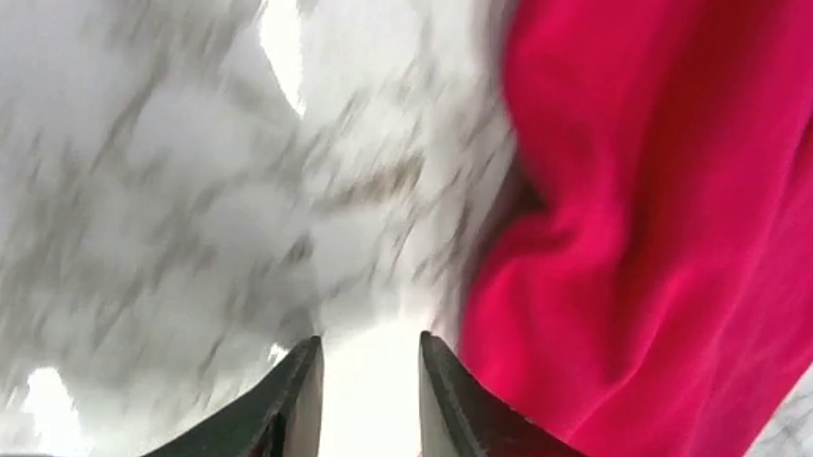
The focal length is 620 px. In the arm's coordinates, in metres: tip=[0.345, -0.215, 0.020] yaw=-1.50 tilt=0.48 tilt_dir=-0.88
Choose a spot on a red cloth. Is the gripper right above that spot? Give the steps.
Red cloth: pixel (686, 74)
Where the gripper would land: (353, 330)
Error right in the picture ≈ 0.078 m
Error up in the picture ≈ 0.058 m
Picture right, in the arm's axes = (cos(yaw), sin(yaw)) = (cos(-1.50), sin(-1.50)) = (0.071, -0.997)
Picture up, in the arm's axes = (-sin(yaw), cos(yaw)) = (0.997, 0.071)
Move = error right · picture right + error up · picture up = 0.078 · (0.071, -0.997) + 0.058 · (0.997, 0.071) = (0.063, -0.074) m
New position = tip + move = (0.345, -0.215) + (0.063, -0.074) = (0.408, -0.289) m
Distance to move = √(0.063² + (-0.074)²) = 0.097 m
Lined up (within 0.02 m)? 0.097 ≥ 0.02, so no
